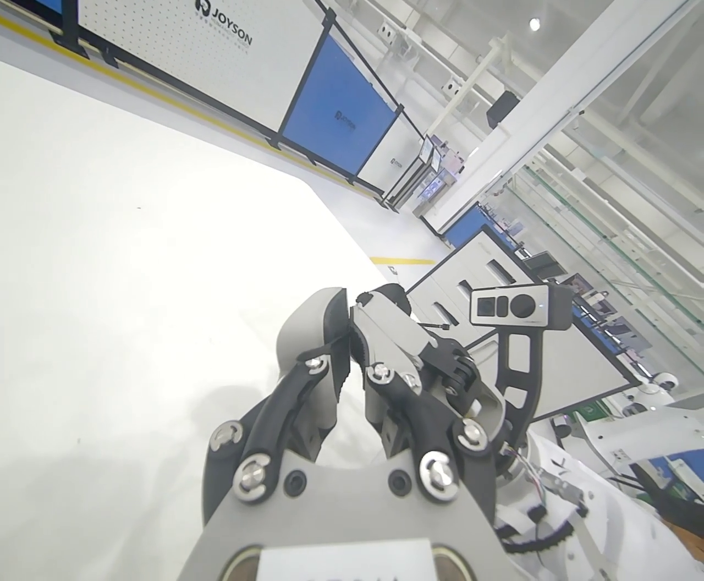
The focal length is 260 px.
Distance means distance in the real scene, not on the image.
- Please estimate how far the point at (194, 430) lies from the point at (604, 71). Reply in plain English.
- Straight-line distance, the point at (194, 430) to the point at (604, 71): 160 in.
- How far is the point at (117, 51) from where the picture was taken? Answer in a sentence.
- The camera is separated from the point at (117, 51) by 55 in.
- the point at (133, 350) further from lens than the point at (187, 289)
- Nope
- the depth at the point at (604, 71)? Answer in a sentence.
- Relative to the camera, the point at (604, 71) sits at a depth of 88 in.
- Is distance camera to the point at (97, 154) smaller than 20 in?
- Yep
- How far back from the point at (194, 430) is the point at (355, 443) along the optical axis? Answer in a sentence.
- The depth gap between the point at (194, 430) and the farther point at (355, 443) is 3 in.
- Judging from the image, how far is the point at (355, 443) from the point at (117, 51)? Answer in a sentence.
- The segment joining the point at (355, 443) and the point at (117, 51) has a length of 96 in.
